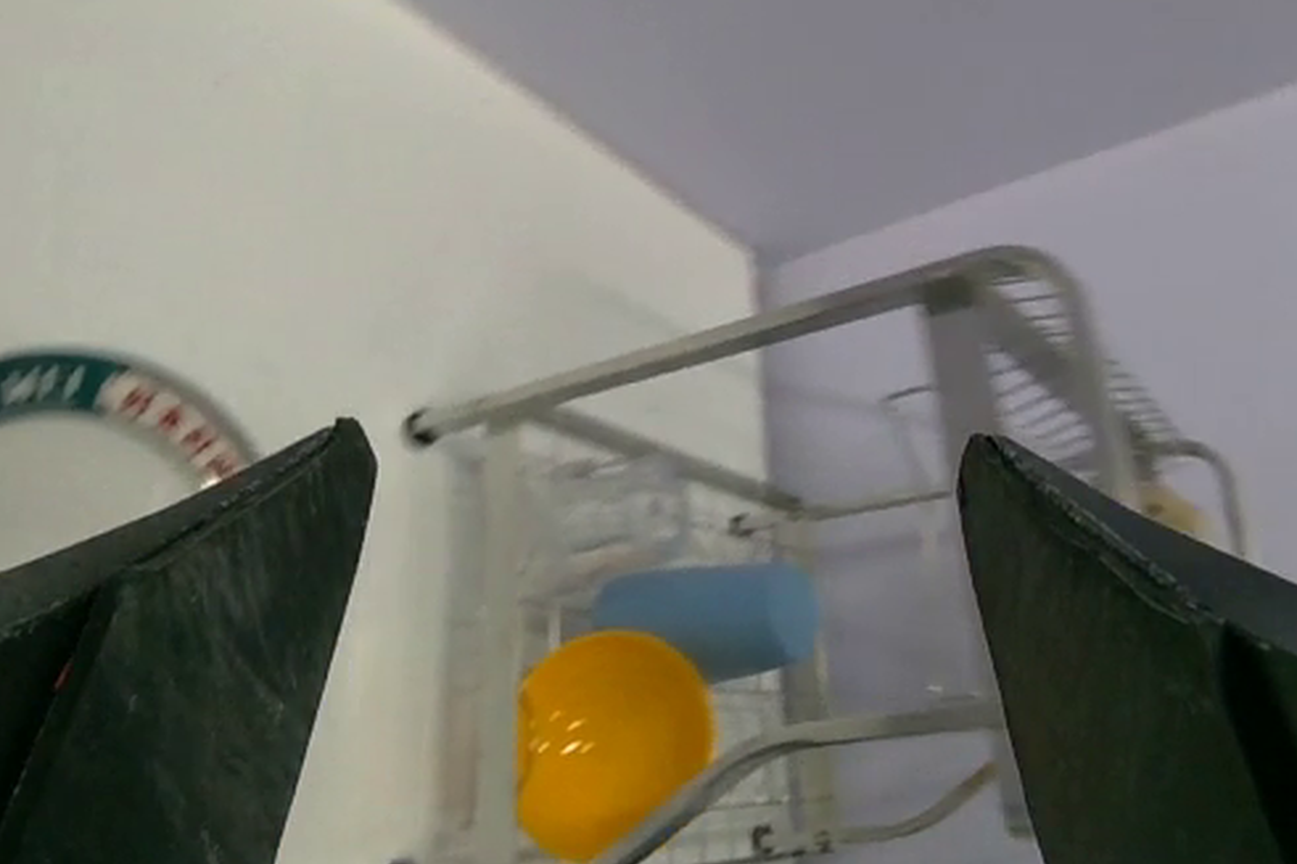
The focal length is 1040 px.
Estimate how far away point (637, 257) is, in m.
0.939
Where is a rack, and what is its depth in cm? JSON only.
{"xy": [1086, 397], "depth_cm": 42.7}
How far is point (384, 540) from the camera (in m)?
0.615
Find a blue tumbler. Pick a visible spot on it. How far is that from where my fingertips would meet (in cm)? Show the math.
Where the fingertips would meet: pixel (662, 449), depth ≈ 14.9 cm
Blue tumbler: pixel (740, 622), depth ≈ 62.3 cm
Forward = object depth − fingertip depth = 62.3 − 14.9 = 47.4 cm
Right of the fingertips ≈ 2.8 cm
Down from the fingertips ≈ 16.0 cm
Distance = √(forward² + right² + down²) = √(47.4² + 2.8² + 16.0²) = 50.1 cm
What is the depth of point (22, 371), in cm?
45.9
